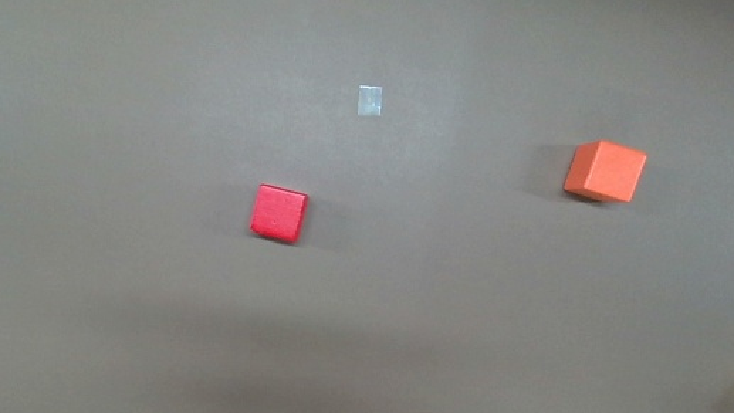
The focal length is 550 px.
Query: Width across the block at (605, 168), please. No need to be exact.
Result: 7cm
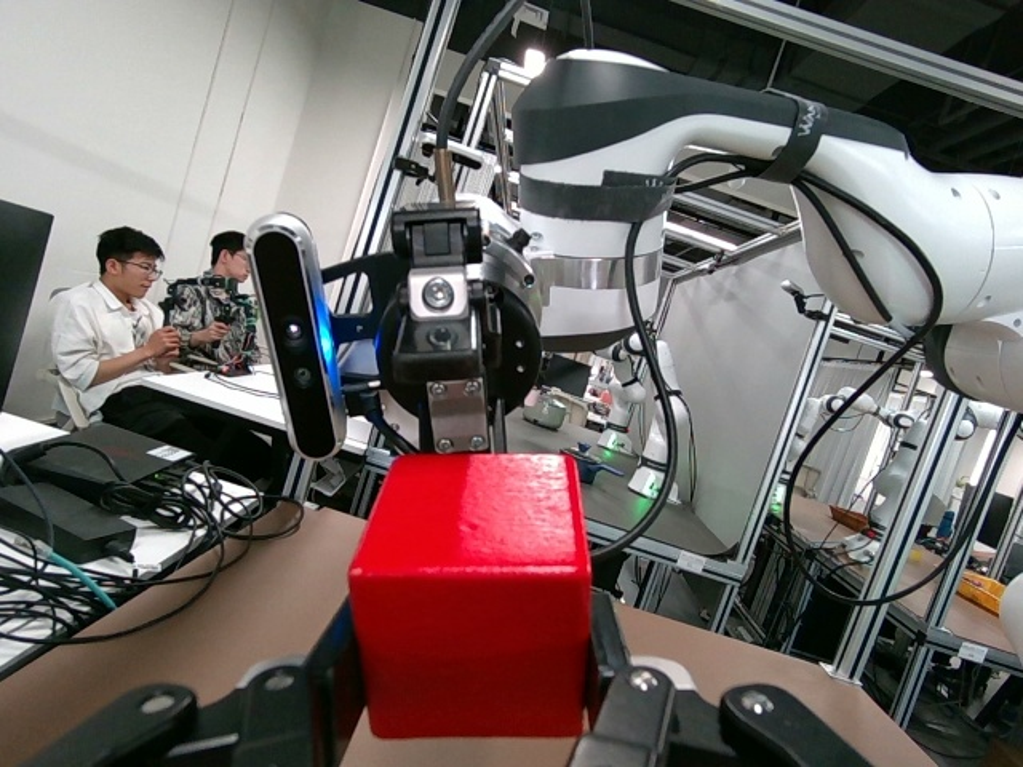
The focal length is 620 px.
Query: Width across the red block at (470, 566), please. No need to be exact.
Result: 5cm
